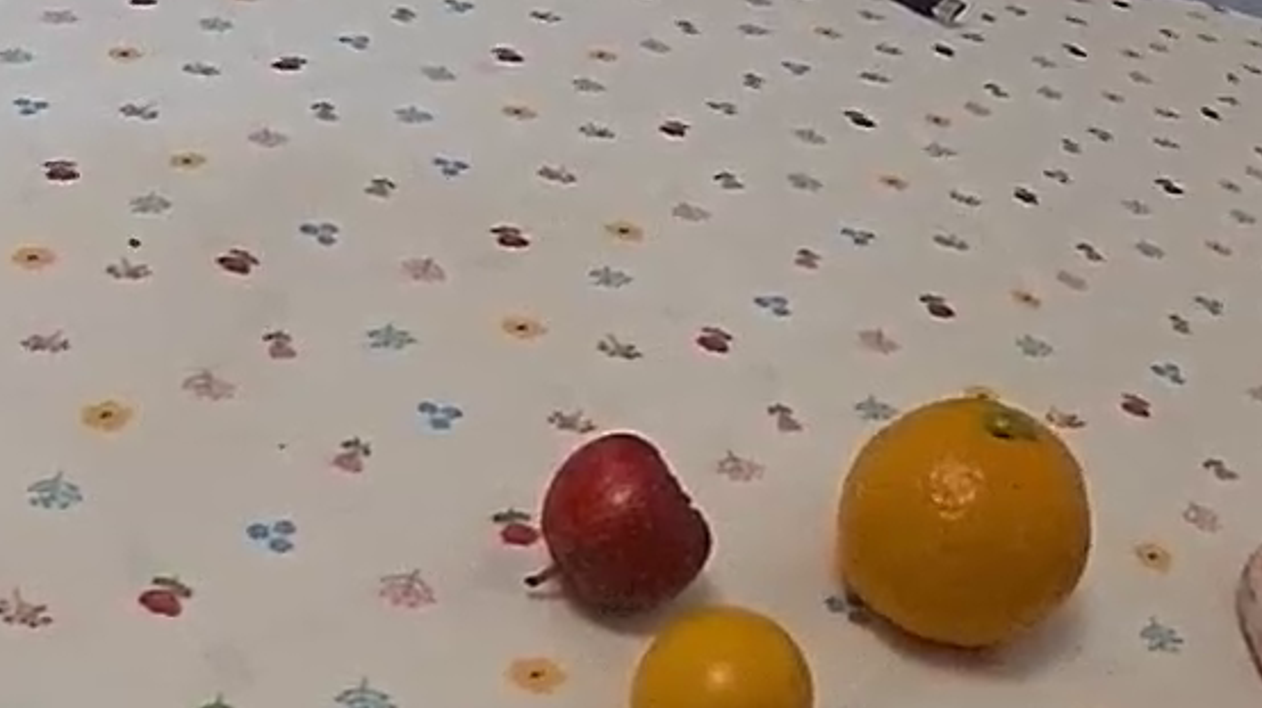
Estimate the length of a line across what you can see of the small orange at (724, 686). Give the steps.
Physical size ≈ 2.4 cm
Opposite edges: (632, 680), (814, 692)
Size in pixels = √((814 - 632)² + (692 - 680)²) = 182 px
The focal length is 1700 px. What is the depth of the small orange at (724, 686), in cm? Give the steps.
Depth = focal length × physical size / size in pixels = 1700 × 2.4 / 182 = 22.4 cm
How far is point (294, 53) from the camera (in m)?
0.374
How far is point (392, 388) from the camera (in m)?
0.282
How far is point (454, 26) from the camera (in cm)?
40.7
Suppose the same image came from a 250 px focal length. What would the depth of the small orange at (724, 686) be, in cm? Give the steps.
Depth = focal length × physical size / size in pixels = 250 × 2.4 / 182 = 3.3 cm
